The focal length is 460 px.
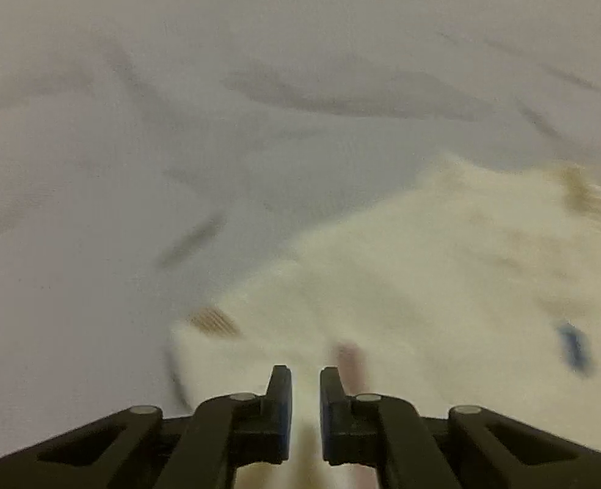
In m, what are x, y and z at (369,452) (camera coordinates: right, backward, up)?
(0.015, -0.093, -0.046)

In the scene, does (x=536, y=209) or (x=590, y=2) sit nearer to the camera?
(x=536, y=209)

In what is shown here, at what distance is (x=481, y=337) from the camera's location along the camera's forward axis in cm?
20.9

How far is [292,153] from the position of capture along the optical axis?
278 millimetres

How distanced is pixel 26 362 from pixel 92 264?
0.062 meters

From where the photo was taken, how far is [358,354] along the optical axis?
0.652 feet

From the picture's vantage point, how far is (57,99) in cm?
29.8

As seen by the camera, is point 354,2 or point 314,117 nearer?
point 314,117

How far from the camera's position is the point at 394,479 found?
0.222 feet

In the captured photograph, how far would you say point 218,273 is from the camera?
224 mm

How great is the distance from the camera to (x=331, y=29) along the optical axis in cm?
38.3

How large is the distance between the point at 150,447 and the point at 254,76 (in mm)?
295

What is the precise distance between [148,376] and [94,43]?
0.308m

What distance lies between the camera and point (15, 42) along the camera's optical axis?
0.351m

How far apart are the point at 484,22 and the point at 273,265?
1.328 ft

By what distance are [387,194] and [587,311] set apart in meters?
0.139

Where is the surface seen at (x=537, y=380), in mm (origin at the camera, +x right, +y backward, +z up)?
(117, -195, -66)

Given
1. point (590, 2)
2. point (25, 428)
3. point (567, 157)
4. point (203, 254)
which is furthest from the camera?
point (590, 2)

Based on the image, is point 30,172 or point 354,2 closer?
point 30,172

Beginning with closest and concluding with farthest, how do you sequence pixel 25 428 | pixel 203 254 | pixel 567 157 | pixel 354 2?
pixel 25 428 < pixel 203 254 < pixel 567 157 < pixel 354 2

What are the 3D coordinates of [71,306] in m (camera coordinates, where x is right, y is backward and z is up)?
(-0.115, -0.205, -0.030)

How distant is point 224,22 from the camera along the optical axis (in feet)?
1.235

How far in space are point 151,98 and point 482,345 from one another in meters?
0.266
